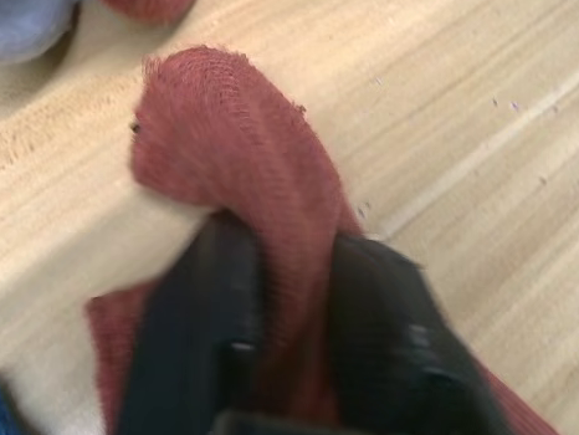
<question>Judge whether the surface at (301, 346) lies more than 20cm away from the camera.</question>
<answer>No</answer>
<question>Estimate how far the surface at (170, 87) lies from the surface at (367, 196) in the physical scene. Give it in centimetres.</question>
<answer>5.5cm</answer>
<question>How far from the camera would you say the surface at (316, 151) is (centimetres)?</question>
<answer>10.3cm</answer>
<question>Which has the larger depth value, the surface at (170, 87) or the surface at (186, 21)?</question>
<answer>The surface at (186, 21)</answer>
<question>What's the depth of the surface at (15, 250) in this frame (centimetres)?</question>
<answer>11.3cm</answer>
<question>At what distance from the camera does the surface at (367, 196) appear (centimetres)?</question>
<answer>12.5cm</answer>
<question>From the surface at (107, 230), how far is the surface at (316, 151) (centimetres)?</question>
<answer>5.3cm</answer>
